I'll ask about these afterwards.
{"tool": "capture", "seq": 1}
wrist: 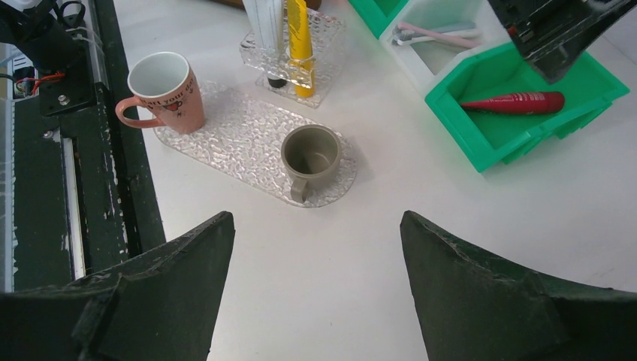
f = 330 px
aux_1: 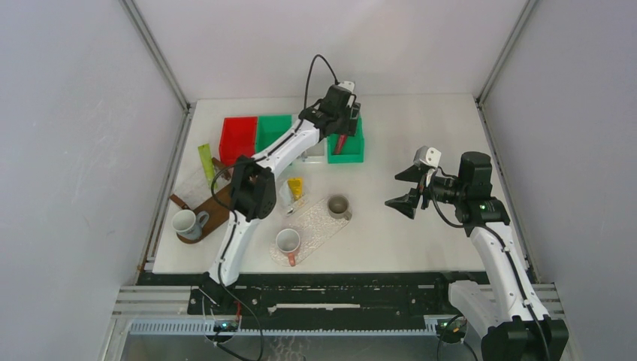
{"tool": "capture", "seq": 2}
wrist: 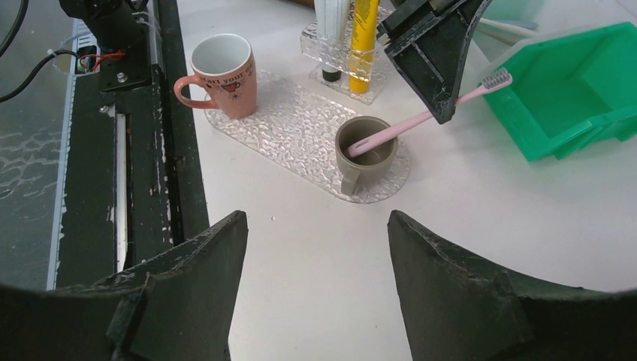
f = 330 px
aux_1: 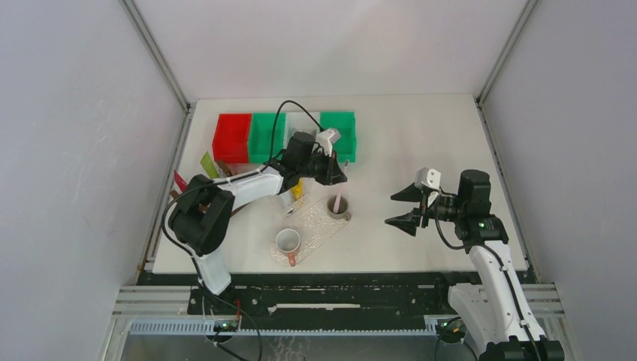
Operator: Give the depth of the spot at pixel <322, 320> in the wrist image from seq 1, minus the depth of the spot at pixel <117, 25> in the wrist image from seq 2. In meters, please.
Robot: -0.123
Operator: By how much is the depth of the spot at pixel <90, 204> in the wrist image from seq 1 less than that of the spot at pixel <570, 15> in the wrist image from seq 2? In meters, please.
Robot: 0.060
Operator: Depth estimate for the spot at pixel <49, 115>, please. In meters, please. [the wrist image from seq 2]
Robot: 0.435
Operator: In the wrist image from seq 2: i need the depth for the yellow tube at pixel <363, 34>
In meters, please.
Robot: 0.360
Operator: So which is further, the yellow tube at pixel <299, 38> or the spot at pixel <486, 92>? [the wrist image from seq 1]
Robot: spot at pixel <486, 92>
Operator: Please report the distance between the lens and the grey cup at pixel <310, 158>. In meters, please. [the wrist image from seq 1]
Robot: 0.400
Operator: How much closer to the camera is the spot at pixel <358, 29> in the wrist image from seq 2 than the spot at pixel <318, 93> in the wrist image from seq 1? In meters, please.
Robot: 0.100
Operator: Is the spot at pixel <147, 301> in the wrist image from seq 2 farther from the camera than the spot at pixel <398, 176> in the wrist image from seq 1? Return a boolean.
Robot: false
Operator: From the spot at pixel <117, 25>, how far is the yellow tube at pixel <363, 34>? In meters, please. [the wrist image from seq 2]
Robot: 0.354
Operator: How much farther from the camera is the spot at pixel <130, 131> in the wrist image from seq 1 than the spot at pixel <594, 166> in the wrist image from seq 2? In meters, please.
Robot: 0.061
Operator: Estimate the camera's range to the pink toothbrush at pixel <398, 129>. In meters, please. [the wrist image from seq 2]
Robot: 0.322
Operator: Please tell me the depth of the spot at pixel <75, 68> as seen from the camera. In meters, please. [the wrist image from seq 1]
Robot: 0.476
